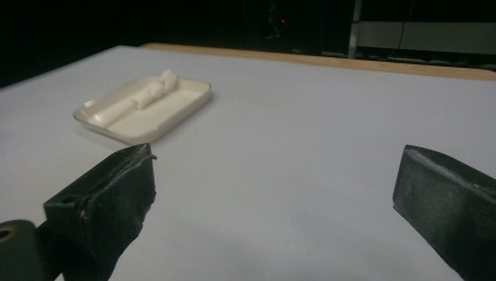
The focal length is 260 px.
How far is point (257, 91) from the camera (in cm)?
37.7
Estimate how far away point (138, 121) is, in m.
0.339
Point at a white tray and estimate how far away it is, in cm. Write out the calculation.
Location: (137, 127)
Edge pixels: (96, 132), (206, 83)
Size in pixels = √((206 − 96)² + (132 − 83)²) = 120 px
Real size ≈ 16.0 cm
Distance from the camera = focal length × real size / size in pixels = 260 × 16.0 / 120 = 34.7 cm
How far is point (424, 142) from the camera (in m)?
0.252
